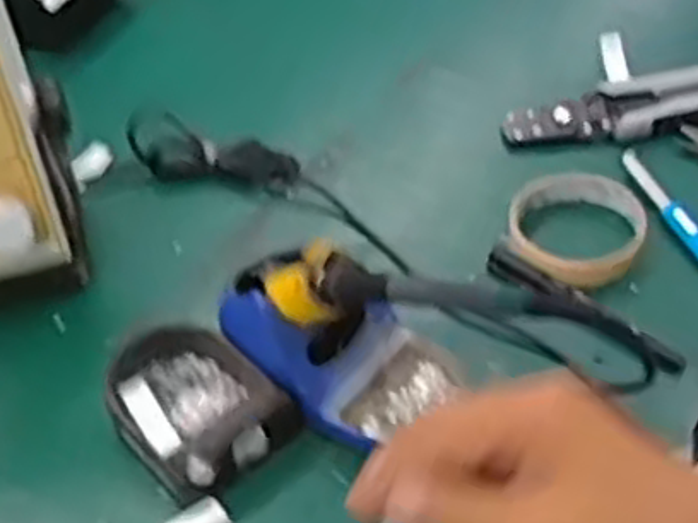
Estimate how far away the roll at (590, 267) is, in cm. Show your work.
Edge pixels: (506, 231), (648, 231)
Real size: about 9.0 cm
Size in the image = 648 - 506 = 142 px
Focal length: about 1120 px
Distance = focal length * real size / size in the image = 1120 * 9.0 / 142 = 71.0 cm
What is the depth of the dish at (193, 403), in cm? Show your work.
Edge pixels: (136, 335), (255, 468)
Real size: about 9.8 cm
Size in the image = sqrt((255 - 136)^2 + (468 - 335)^2) = 178 px
Distance = focal length * real size / size in the image = 1120 * 9.8 / 178 = 61.7 cm
